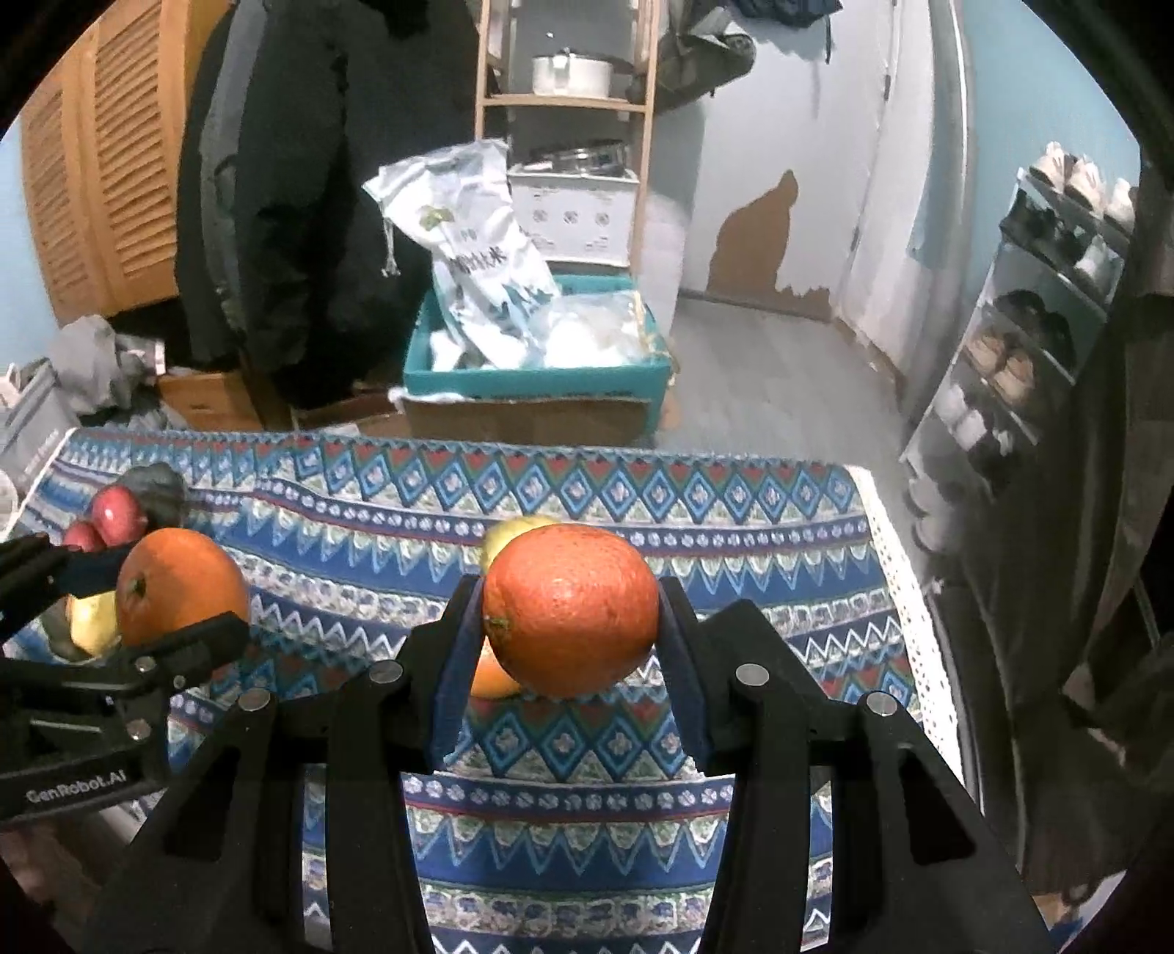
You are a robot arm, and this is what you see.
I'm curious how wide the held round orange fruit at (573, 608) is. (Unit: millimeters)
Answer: About 42 millimeters
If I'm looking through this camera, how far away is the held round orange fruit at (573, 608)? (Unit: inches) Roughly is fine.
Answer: About 4 inches
